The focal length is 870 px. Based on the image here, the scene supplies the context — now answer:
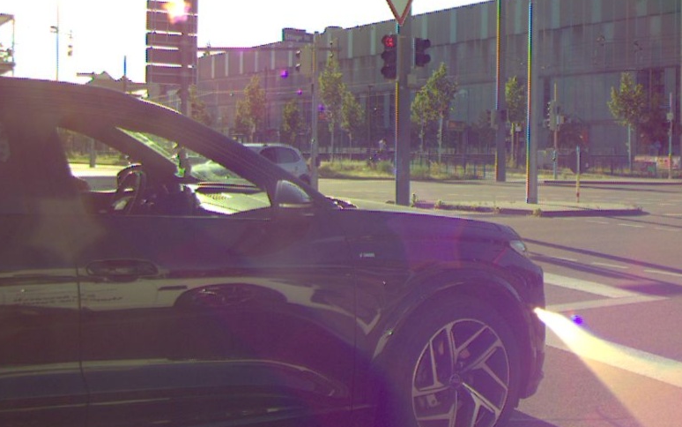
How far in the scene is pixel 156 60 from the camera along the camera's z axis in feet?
107

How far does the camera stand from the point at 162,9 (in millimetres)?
32456

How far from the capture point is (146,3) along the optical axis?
32250 millimetres

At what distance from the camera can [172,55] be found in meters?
32.8

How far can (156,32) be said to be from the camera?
32.4 meters

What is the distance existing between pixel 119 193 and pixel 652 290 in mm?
5514

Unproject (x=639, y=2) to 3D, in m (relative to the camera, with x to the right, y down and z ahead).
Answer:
(26.60, -18.10, 75.61)

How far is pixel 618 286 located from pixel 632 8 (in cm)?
7411

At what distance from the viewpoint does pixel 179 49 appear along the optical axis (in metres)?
32.5

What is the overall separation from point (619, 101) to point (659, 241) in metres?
43.5

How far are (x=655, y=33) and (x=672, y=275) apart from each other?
7129 centimetres

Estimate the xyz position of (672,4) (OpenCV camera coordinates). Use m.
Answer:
(28.61, -17.26, 72.90)

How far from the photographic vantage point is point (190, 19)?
108 feet

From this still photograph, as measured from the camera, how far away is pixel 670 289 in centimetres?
835

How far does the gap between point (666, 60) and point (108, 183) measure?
76.0m

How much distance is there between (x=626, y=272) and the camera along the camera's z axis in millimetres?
9434

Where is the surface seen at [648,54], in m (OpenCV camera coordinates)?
(27.06, -13.49, 74.93)

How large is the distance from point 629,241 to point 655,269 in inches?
99.8
